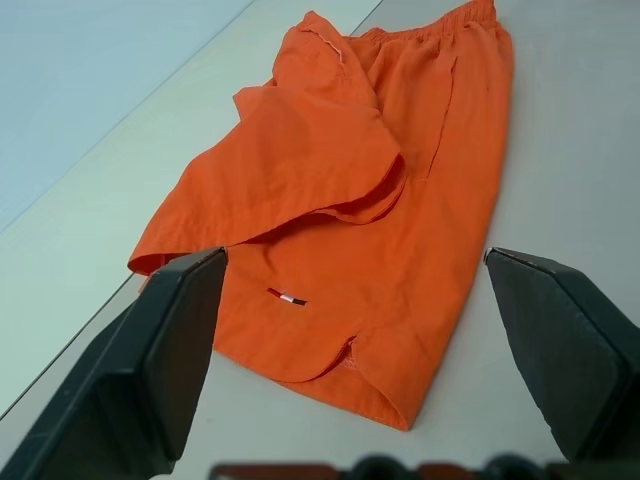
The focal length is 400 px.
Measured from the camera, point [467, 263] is 8.0 inches away.
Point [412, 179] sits 10.3 inches from the camera.
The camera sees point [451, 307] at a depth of 7.5 inches.
